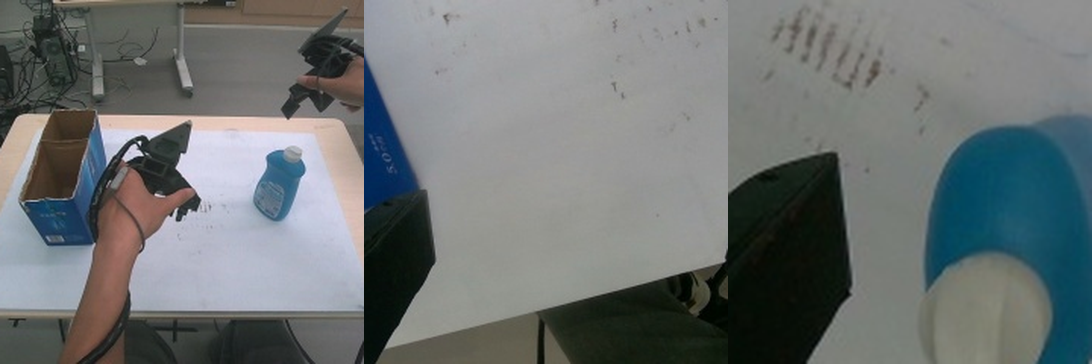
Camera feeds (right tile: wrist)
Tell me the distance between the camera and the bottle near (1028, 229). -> Roughly 6.6 inches
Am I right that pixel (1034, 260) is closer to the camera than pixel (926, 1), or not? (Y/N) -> Y
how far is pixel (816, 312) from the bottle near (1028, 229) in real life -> Roughly 3.4 inches
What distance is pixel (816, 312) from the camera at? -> Roughly 3.7 inches
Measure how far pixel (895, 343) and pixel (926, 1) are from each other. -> Roughly 7.9 inches
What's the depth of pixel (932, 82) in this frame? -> Roughly 13.9 inches
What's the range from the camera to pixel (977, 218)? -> Roughly 6.7 inches
